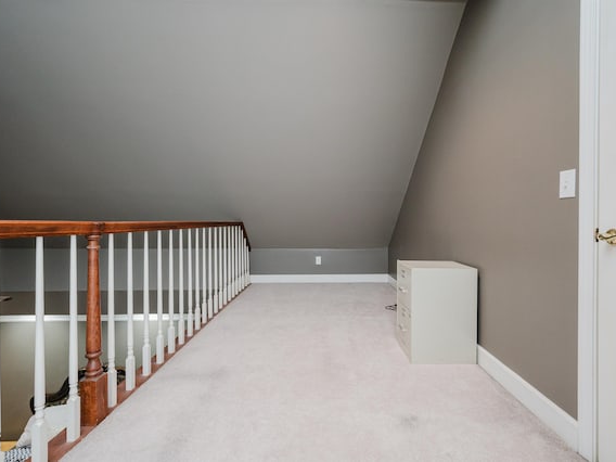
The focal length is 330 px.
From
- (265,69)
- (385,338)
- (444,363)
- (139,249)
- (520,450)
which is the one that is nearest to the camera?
(520,450)

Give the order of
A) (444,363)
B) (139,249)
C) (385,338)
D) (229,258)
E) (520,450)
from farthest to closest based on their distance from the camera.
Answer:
(139,249) → (229,258) → (385,338) → (444,363) → (520,450)

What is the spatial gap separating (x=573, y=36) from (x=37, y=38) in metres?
3.58

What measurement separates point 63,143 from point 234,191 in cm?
177

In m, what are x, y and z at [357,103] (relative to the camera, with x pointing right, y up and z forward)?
(0.45, 1.16, 2.95)

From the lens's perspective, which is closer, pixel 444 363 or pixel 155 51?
pixel 444 363

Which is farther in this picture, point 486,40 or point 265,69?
point 265,69

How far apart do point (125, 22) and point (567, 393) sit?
351 centimetres

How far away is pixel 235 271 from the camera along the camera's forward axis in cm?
400

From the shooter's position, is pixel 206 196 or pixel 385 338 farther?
pixel 206 196

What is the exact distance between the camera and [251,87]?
2872 mm

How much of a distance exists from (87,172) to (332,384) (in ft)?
11.7

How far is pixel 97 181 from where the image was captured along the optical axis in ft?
12.3

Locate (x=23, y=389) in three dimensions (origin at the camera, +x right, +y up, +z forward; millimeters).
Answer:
(-3551, -1982, 4125)

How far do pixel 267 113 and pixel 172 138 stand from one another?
1009 mm

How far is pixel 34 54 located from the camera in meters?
2.77

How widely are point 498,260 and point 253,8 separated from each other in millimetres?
2392

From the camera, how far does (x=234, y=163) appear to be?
3488 millimetres

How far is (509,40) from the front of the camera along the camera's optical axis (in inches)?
64.0

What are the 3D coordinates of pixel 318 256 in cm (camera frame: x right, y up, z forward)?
(16, -38, 484)

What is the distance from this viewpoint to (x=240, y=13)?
2.44m

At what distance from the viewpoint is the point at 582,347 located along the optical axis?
1.13m

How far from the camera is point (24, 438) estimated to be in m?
1.72
